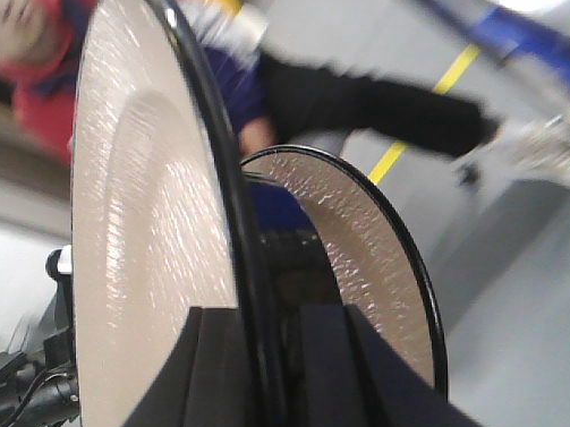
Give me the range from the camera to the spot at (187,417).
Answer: 8.2 cm
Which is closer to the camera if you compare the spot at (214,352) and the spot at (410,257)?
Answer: the spot at (214,352)
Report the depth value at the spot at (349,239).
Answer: 24.1 cm
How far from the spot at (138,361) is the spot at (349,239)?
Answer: 10.0 cm
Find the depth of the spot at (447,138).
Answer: 137.4 cm
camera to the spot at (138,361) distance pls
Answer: 22.9 cm
